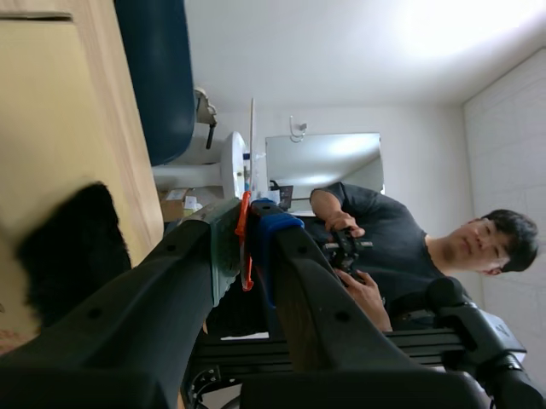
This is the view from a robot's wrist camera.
The estimated depth of the spot at (36, 199) from the camera is 5.8 inches.
Measured from the camera, the spot at (243, 240) is 4.7 inches away.
Relative to the camera, the spot at (223, 36) sits at a depth of 71.1 inches.
Looking through the camera, the spot at (189, 383) is about 28.2 inches away.
Of the spot at (57, 223) and the spot at (473, 141), the camera is closer to the spot at (57, 223).
Going straight from the spot at (243, 240) to the spot at (473, 141) covers 115.8 inches.
The spot at (453, 220) is at a depth of 104.1 inches.
